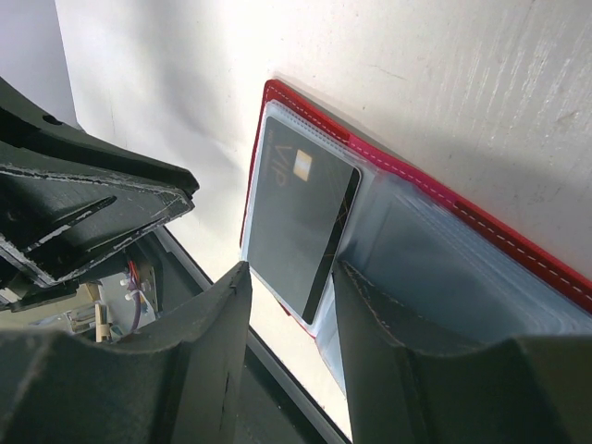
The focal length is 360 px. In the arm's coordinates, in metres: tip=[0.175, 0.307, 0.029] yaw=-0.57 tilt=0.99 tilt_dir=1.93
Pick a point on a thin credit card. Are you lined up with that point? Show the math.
Thin credit card: at (307, 187)
Where the gripper would land, going straight down: (324, 257)
Error right in the image ≈ -0.011 m
Error up in the image ≈ 0.030 m
Image right, in the arm's axes = (cos(yaw), sin(yaw)) = (cos(-0.57), sin(-0.57)) = (0.842, -0.540)
Image up, in the arm's axes = (-sin(yaw), cos(yaw)) = (0.540, 0.842)
Move = error right × image right + error up × image up = -0.011 × (0.842, -0.540) + 0.030 × (0.540, 0.842) = (0.007, 0.031) m
Target = tip + move = (0.175, 0.307) + (0.007, 0.031) = (0.182, 0.338) m
Distance to move = √(0.007² + 0.031²) = 0.032 m
Lined up (within 0.02 m)? 0.032 ≥ 0.02, so no
